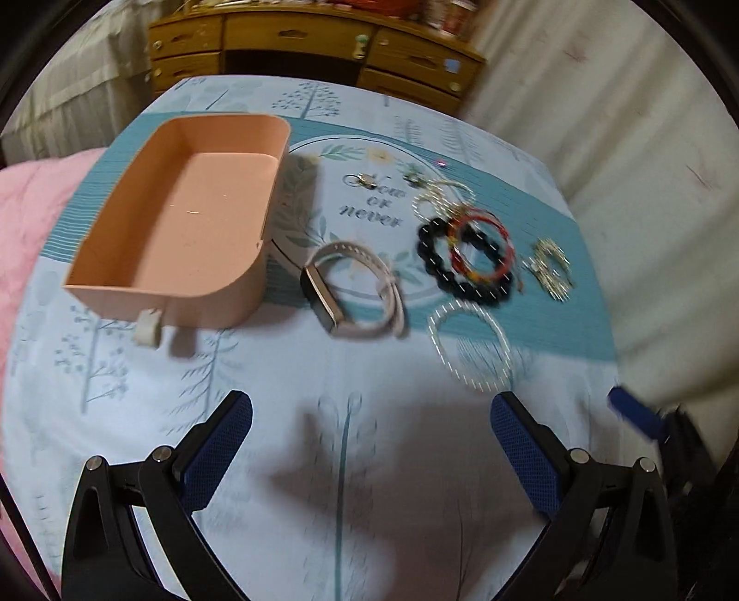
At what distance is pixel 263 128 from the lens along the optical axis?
0.20 metres

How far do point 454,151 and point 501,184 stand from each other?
0.07m

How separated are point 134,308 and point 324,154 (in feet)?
0.71

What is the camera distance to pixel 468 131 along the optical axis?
13.99 inches

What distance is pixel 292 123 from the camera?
25.7cm

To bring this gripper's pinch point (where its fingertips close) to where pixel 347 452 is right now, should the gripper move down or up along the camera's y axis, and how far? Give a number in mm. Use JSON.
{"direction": "down", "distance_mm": 48}

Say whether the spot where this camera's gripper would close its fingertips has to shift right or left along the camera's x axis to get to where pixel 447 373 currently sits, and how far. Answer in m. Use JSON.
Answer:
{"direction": "right", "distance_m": 0.056}

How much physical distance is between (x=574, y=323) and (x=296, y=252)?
289 millimetres

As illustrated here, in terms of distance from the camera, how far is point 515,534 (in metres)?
0.15

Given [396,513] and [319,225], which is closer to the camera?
[396,513]

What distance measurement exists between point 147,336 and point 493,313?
9.77 inches

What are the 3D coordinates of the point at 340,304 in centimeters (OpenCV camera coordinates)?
(-1.9, -0.6, 19.0)

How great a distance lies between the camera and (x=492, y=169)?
1.057ft

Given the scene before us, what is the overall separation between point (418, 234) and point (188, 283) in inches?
7.06

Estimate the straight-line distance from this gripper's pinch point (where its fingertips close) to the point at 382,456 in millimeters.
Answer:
60

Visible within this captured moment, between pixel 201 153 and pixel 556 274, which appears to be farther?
pixel 556 274

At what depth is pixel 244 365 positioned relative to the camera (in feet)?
0.52

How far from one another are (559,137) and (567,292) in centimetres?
39.4

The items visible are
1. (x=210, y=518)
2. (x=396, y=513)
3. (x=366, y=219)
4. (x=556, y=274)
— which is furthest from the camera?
(x=556, y=274)

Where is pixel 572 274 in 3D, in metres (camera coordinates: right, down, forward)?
(0.256, -0.049, 0.287)

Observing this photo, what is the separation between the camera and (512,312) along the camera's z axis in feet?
0.76

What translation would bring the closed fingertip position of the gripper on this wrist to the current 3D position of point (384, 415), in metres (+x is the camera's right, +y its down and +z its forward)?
(0.011, 0.029, 0.038)

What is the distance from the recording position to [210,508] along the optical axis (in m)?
0.12

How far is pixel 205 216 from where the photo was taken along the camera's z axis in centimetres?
18.6

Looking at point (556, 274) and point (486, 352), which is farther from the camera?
point (556, 274)

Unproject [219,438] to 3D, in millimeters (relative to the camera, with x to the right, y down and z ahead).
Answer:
(-51, 43, 81)

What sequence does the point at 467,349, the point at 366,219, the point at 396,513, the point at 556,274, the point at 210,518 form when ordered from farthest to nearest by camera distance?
the point at 556,274 > the point at 366,219 > the point at 467,349 > the point at 396,513 > the point at 210,518
